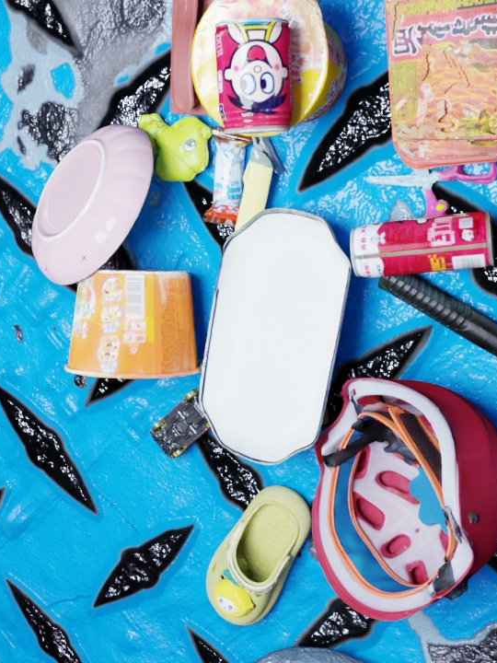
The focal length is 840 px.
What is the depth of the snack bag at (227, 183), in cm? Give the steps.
Endpoints: (232, 134), (216, 224)
True span ~ 9.8 cm
Span in the image = sqrt((232 - 216)**2 + (224 - 134)**2) = 91 px
Depth = focal length * true span / span in the image = 840 * 9.8 / 91 = 90.5 cm
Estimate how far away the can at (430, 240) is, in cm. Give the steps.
Endpoints: (349, 250), (493, 237)
True span ~ 14.0 cm
Span in the image = sqrt((493 - 349)**2 + (250 - 237)**2) = 145 px
Depth = focal length * true span / span in the image = 840 * 14.0 / 145 = 81.1 cm
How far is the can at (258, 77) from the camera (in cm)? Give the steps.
Endpoints: (252, 20), (255, 135)
True span ~ 10.2 cm
Span in the image = sqrt((255 - 252)**2 + (135 - 20)**2) = 115 px
Depth = focal length * true span / span in the image = 840 * 10.2 / 115 = 74.5 cm
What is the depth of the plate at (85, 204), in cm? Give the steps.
Endpoints: (134, 127), (48, 279)
True span ~ 18.9 cm
Span in the image = sqrt((134 - 48)**2 + (279 - 127)**2) = 175 px
Depth = focal length * true span / span in the image = 840 * 18.9 / 175 = 90.7 cm
